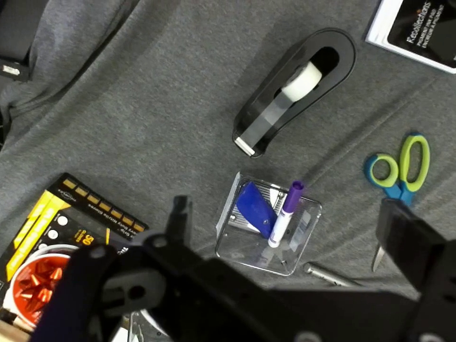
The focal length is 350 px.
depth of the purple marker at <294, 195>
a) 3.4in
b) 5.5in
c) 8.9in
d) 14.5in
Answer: d) 14.5in
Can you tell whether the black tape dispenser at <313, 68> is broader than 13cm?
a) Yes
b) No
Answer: b) No
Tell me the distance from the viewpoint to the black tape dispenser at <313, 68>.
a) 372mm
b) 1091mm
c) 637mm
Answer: a) 372mm
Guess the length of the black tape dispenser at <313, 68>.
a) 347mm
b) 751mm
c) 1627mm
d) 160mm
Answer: d) 160mm
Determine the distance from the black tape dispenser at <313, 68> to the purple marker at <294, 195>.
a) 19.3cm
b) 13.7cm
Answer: b) 13.7cm
